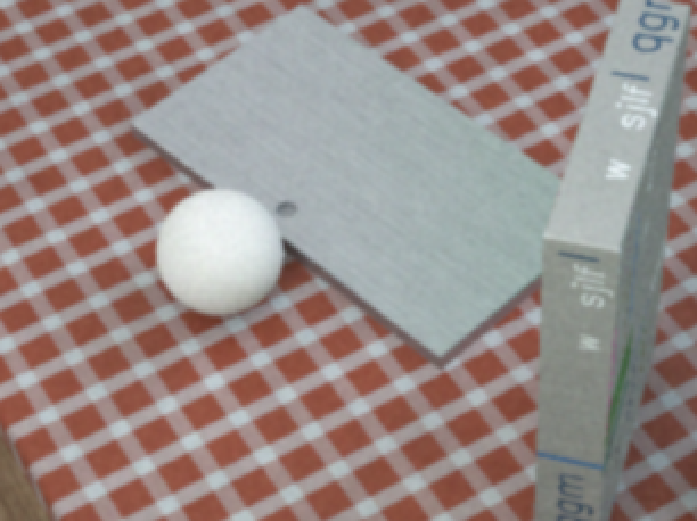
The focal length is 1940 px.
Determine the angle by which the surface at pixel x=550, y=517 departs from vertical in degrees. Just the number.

0

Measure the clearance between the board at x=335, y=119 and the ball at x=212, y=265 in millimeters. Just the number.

12

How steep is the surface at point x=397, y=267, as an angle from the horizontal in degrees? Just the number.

0

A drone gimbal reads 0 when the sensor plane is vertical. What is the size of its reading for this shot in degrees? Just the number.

50

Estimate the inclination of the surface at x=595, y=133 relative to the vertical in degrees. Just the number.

90

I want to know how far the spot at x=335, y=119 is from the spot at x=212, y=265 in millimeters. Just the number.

136

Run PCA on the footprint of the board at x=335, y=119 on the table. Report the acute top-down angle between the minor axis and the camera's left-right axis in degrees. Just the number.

40

